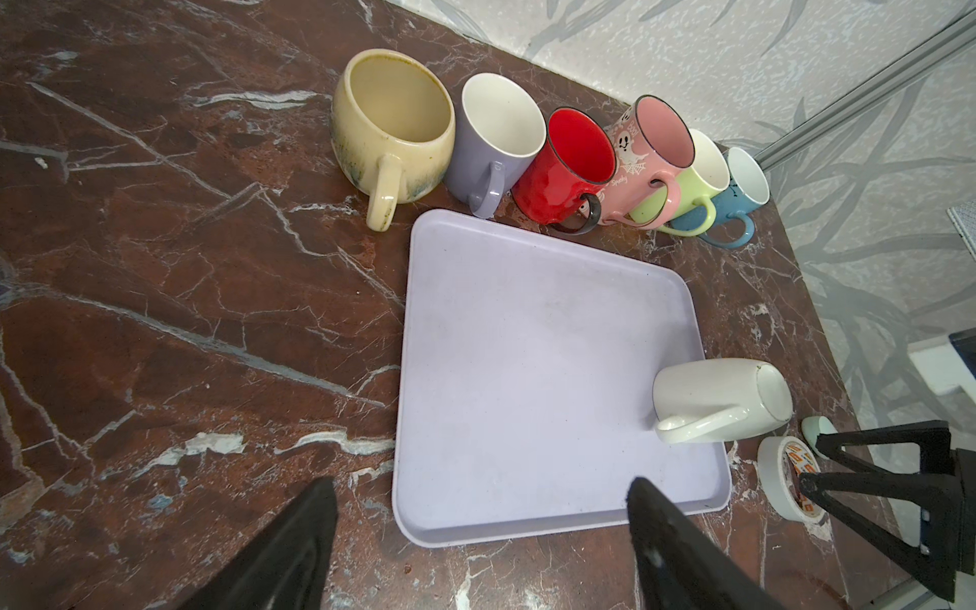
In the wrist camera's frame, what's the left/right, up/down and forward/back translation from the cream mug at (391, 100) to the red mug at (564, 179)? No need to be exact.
Right by 16 cm, then down by 6 cm, then forward by 3 cm

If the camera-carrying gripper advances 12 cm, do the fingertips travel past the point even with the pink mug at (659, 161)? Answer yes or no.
No

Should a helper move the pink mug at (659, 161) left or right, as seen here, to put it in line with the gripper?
Left

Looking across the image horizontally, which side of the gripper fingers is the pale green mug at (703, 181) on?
Right

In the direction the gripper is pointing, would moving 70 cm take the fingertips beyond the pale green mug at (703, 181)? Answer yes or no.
Yes

